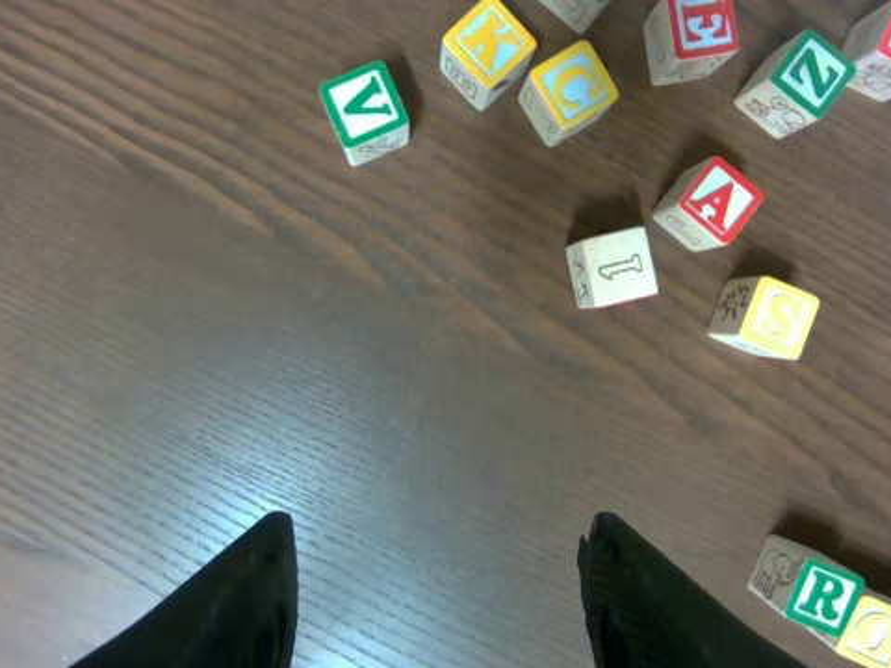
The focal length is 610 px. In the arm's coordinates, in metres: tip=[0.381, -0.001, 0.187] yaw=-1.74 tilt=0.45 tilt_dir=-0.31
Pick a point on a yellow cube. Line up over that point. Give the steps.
Yellow cube: pixel (878, 633)
Where the gripper would land: (405, 402)
Gap right in the image: about 0.214 m
Gap up in the image: about -0.102 m
Image right, in the arm's axes = (cos(yaw), sin(yaw)) = (cos(-1.74), sin(-1.74)) = (-0.168, -0.986)
Image up, in the arm's axes = (-sin(yaw), cos(yaw)) = (0.986, -0.168)
Move = gap right * image right + gap up * image up = 0.214 * (-0.168, -0.986) + (-0.102) * (0.986, -0.168) = (-0.137, -0.194) m
Goal = tip + move = (0.381, -0.001) + (-0.137, -0.194) = (0.244, -0.195) m
Distance to move = sqrt((-0.137)^2 + (-0.194)^2) = 0.237 m
Lined up before the move (within 0.02 m)? 0.237 >= 0.02, so no
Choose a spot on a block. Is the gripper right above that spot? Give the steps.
Block: pixel (795, 86)
Where the gripper would land: (405, 402)
Gap right in the image: about 0.169 m
Gap up in the image: about 0.143 m
Image right, in the arm's axes = (cos(yaw), sin(yaw)) = (cos(-1.74), sin(-1.74)) = (-0.168, -0.986)
Image up, in the arm's axes = (-sin(yaw), cos(yaw)) = (0.986, -0.168)
Move = gap right * image right + gap up * image up = 0.169 * (-0.168, -0.986) + 0.143 * (0.986, -0.168) = (0.113, -0.191) m
Goal = tip + move = (0.381, -0.001) + (0.113, -0.191) = (0.494, -0.192) m
Distance to move = sqrt(0.113^2 + (-0.191)^2) = 0.222 m
Lined up (within 0.02 m)? 0.222 >= 0.02, so no
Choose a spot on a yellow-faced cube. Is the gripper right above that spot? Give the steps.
Yellow-faced cube: pixel (761, 321)
Where the gripper would land: (405, 402)
Gap right in the image: about 0.156 m
Gap up in the image: about 0.039 m
Image right, in the arm's axes = (cos(yaw), sin(yaw)) = (cos(-1.74), sin(-1.74)) = (-0.168, -0.986)
Image up, in the arm's axes = (-sin(yaw), cos(yaw)) = (0.986, -0.168)
Move = gap right * image right + gap up * image up = 0.156 * (-0.168, -0.986) + 0.039 * (0.986, -0.168) = (0.012, -0.160) m
Goal = tip + move = (0.381, -0.001) + (0.012, -0.160) = (0.393, -0.161) m
Distance to move = sqrt(0.012^2 + (-0.160)^2) = 0.160 m
Lined up (within 0.02 m)? 0.160 >= 0.02, so no
